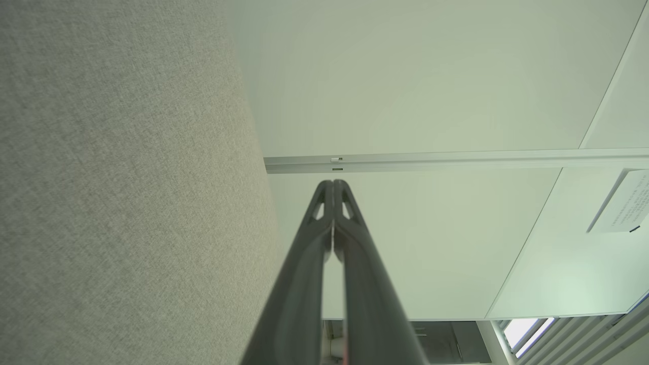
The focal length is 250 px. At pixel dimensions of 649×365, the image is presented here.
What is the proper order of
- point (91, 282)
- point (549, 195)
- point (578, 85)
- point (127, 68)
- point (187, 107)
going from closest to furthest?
point (91, 282) < point (127, 68) < point (187, 107) < point (578, 85) < point (549, 195)

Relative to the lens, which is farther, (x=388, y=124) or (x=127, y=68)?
(x=388, y=124)

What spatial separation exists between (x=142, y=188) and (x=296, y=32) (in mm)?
570

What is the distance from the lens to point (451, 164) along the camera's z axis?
74.8 cm

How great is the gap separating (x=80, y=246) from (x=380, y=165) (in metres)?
0.730

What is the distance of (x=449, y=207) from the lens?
0.849 meters

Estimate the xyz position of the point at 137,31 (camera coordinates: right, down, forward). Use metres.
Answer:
(-0.135, -0.101, 0.168)

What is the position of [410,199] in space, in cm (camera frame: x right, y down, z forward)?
(29.4, 8.8, 85.2)

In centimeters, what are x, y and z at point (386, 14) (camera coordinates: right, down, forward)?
(14.1, -37.5, 57.0)

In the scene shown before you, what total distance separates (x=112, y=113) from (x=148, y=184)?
0.054 metres

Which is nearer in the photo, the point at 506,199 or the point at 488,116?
the point at 488,116

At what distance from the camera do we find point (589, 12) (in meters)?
0.511

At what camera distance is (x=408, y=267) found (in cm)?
103.8

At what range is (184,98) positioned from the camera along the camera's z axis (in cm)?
21.9

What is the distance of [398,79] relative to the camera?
0.644m

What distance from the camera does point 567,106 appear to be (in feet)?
2.040

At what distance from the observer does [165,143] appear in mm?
195

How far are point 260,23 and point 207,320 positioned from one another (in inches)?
24.93

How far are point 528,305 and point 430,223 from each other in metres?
0.717

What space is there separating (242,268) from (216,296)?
0.205ft

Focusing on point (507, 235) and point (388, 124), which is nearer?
point (388, 124)

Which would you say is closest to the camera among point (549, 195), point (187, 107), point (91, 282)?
point (91, 282)

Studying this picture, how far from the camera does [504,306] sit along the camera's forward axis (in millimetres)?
1104
